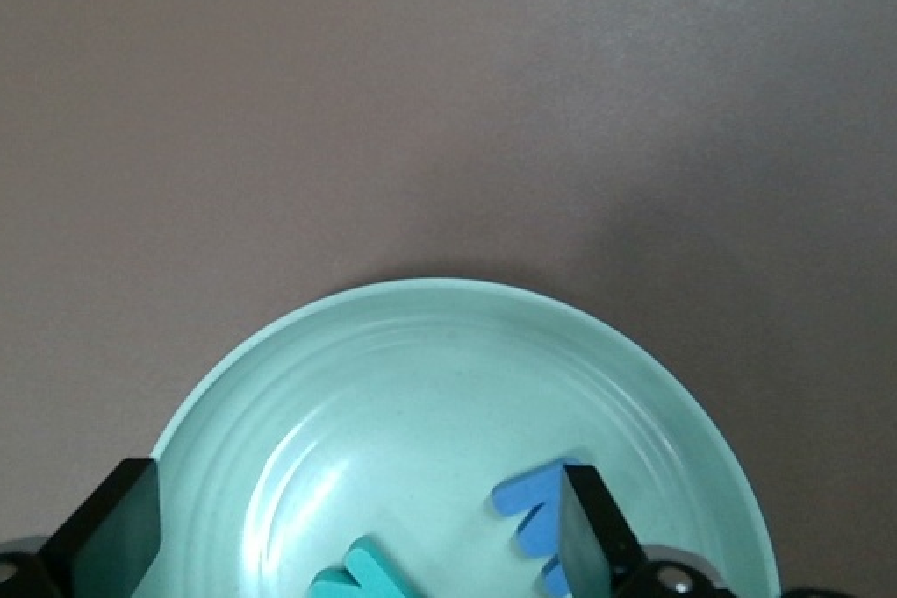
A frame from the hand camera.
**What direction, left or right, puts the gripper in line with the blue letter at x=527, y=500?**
right

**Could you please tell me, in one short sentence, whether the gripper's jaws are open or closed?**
The gripper's jaws are open.

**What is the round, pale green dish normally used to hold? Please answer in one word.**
Food

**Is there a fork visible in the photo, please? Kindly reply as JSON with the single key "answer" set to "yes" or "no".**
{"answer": "no"}

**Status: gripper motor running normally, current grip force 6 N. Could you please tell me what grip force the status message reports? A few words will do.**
A grip force of 6 N

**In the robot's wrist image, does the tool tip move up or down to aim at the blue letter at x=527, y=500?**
down

